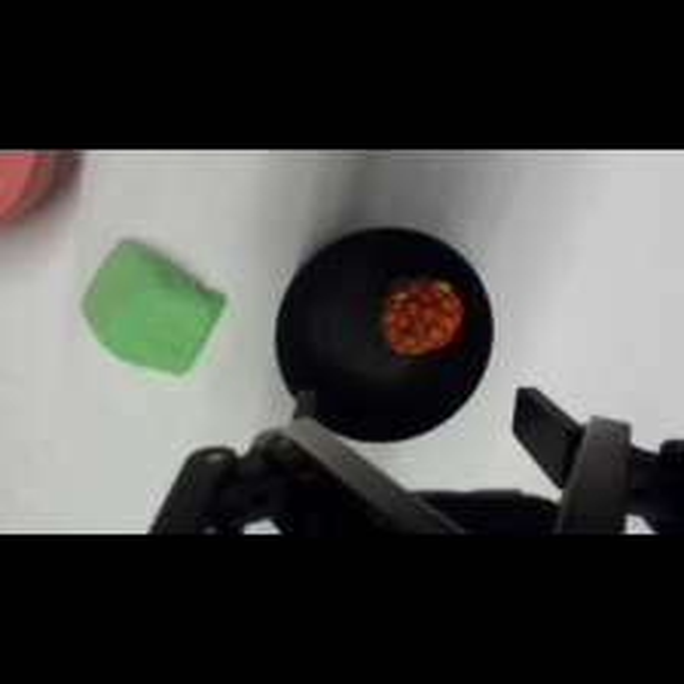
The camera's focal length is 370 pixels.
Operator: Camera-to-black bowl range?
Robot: 33.8 centimeters
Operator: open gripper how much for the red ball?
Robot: 6.8 centimeters
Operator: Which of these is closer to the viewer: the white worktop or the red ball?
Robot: The red ball
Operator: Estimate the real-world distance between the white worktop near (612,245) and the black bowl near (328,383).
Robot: 30.3 centimeters
